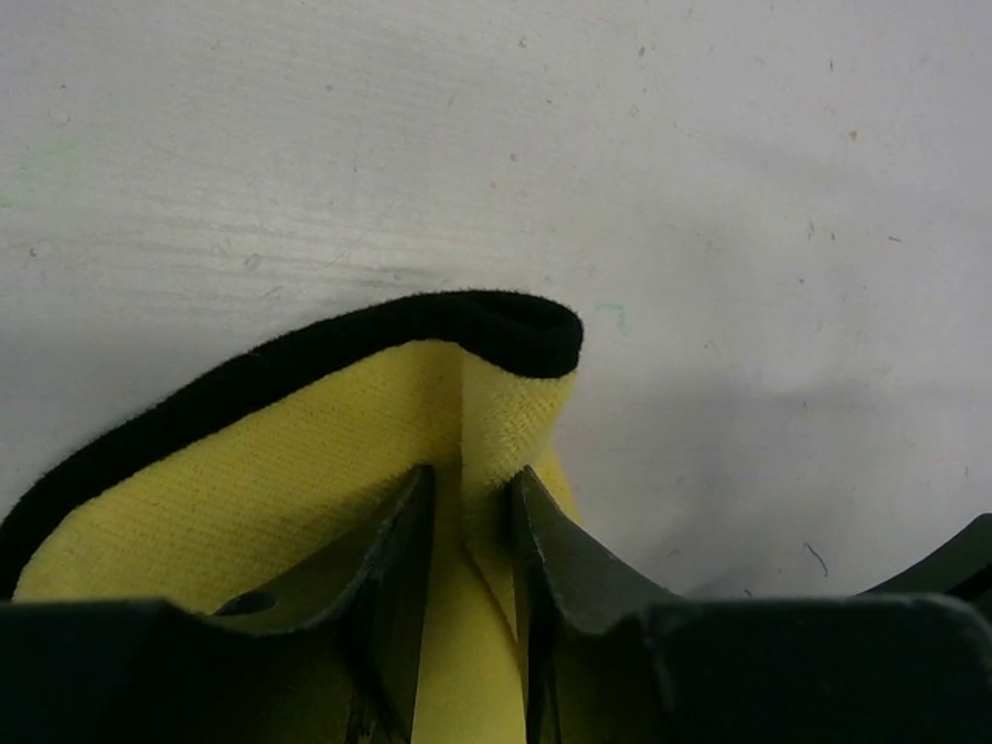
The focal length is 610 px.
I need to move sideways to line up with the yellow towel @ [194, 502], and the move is 56 mm to the left.
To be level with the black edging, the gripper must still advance 21 mm.
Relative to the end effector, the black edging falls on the right.
